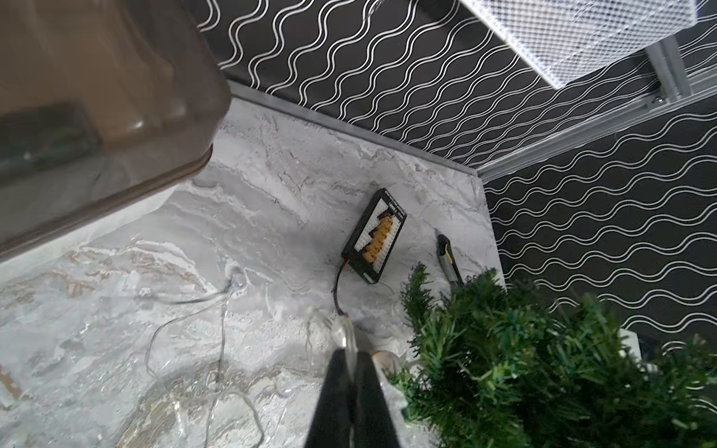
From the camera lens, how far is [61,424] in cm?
25.3

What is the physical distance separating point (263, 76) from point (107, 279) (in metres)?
0.308

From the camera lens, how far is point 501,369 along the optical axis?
23.3 centimetres

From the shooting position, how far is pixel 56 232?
168mm

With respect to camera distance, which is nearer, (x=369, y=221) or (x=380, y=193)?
(x=369, y=221)

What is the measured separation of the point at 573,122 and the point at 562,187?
0.144 m

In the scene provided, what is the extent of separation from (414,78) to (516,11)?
28.7cm

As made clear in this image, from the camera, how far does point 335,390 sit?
7.9 cm

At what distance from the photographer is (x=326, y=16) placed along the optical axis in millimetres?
368

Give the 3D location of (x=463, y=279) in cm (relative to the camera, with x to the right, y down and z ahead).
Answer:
(21.7, 10.5, 65.7)

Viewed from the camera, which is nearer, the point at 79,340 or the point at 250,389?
the point at 79,340

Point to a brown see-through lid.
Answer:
(54,78)

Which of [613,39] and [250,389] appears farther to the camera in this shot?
[250,389]

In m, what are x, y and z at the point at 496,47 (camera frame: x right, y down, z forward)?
(0.211, -0.255, 0.456)

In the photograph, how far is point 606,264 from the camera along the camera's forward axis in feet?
2.193

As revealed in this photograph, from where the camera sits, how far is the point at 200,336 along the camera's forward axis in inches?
12.84

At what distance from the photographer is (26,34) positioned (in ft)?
0.386

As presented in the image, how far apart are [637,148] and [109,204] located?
2.862 ft
